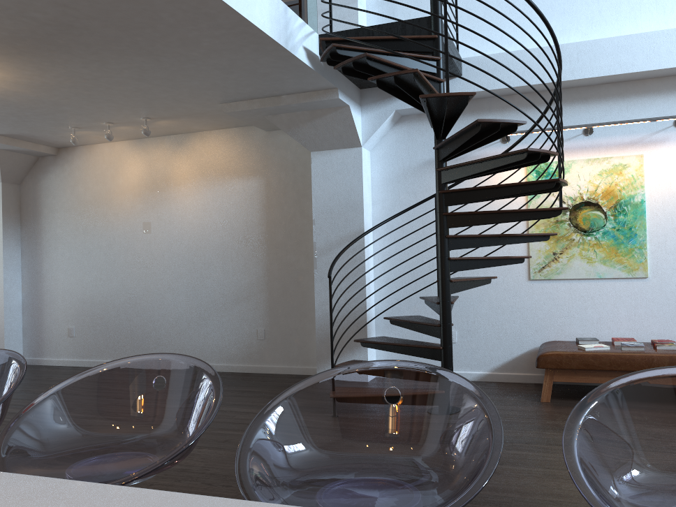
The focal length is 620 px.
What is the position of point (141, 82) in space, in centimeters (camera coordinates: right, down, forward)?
(-180, -157, 569)

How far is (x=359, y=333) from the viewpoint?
6702 mm

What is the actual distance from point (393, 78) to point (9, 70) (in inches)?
130

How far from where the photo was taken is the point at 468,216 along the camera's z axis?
203 inches

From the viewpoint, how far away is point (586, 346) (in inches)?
219

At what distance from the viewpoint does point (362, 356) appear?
6688mm

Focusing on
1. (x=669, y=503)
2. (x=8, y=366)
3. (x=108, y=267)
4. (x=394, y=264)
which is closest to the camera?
(x=669, y=503)

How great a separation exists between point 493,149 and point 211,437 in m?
4.05

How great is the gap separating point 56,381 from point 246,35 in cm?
484

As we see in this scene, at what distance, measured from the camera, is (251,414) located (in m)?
5.31

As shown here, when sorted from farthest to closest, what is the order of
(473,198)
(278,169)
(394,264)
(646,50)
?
1. (278,169)
2. (394,264)
3. (646,50)
4. (473,198)

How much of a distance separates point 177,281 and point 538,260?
4371 mm

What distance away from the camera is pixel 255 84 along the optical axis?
19.3 ft

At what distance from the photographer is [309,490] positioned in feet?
4.09

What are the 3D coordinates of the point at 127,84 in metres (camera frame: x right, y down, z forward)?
(-1.95, -1.57, 5.76)

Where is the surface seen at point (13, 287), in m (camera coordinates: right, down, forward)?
(-4.52, 0.47, 8.63)

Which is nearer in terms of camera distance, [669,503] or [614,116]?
[669,503]

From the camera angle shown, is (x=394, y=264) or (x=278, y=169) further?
(x=278, y=169)

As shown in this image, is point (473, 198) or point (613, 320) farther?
point (613, 320)

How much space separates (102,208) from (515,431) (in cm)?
612

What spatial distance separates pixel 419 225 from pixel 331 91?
1.74 m

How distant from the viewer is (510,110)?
648cm

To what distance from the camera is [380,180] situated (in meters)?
6.95
